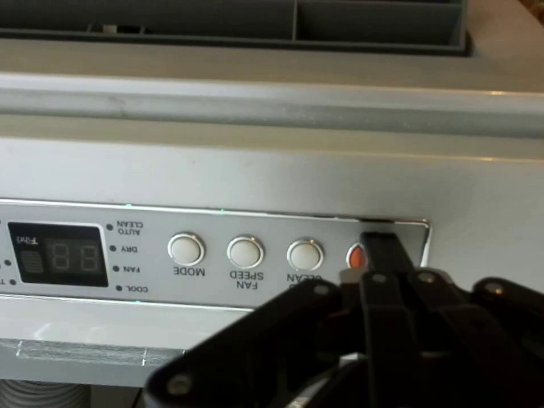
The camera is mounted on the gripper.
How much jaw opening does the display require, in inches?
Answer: 1.5 in
